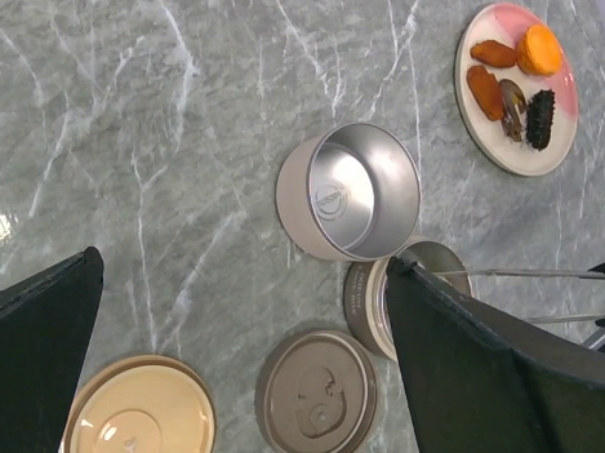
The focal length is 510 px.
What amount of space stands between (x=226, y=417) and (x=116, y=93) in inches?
10.80

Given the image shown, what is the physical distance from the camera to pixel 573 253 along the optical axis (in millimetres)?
662

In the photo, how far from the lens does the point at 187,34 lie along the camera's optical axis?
415 mm

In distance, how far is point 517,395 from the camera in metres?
0.076

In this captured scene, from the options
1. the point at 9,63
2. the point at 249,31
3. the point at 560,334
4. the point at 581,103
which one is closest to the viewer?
the point at 9,63

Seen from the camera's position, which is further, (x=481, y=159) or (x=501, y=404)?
(x=481, y=159)

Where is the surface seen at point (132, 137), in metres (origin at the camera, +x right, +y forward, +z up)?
(-0.134, 0.386, 0.070)

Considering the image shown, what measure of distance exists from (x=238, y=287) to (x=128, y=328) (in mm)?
95

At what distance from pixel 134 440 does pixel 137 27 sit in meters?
0.319

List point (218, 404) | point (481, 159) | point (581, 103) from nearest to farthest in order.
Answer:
point (218, 404) → point (481, 159) → point (581, 103)

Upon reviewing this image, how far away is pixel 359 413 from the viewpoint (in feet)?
1.531

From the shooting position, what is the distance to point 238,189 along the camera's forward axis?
43.0 centimetres

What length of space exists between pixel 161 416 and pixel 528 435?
1.151 ft

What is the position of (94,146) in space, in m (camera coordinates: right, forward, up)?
(-0.158, 0.371, 0.061)

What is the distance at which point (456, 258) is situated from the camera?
478 millimetres

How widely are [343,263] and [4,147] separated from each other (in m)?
0.301

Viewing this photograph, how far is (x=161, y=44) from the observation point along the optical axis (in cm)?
40.3

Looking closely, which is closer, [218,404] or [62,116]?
[62,116]

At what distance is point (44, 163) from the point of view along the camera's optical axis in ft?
1.156

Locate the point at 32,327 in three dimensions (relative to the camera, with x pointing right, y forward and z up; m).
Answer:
(-0.057, 0.103, -0.021)

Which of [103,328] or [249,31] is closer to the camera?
[103,328]

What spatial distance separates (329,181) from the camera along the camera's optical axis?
468 millimetres

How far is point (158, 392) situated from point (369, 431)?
197 millimetres
